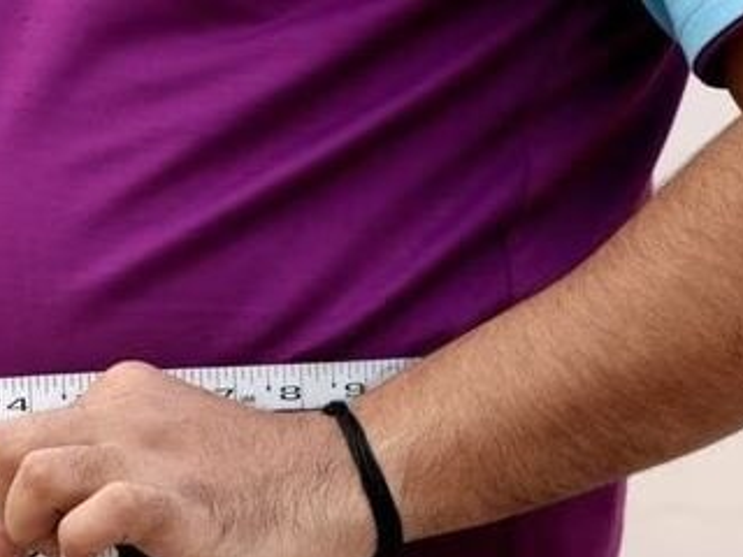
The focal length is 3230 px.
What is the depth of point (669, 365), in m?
1.127
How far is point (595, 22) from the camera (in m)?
1.241
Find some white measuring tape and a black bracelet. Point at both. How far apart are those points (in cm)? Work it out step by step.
White measuring tape: at (12, 402), depth ≈ 123.6 cm
Black bracelet: at (370, 481), depth ≈ 116.8 cm
Difference in the image plane ≈ 13.3 cm
Depth difference = 123.6 - 116.8 = 6.8 cm
Total distance = √(difference in the image plane² + depth difference²) = √(13.3² + 6.8²) = 14.9 cm
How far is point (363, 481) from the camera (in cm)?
116.8
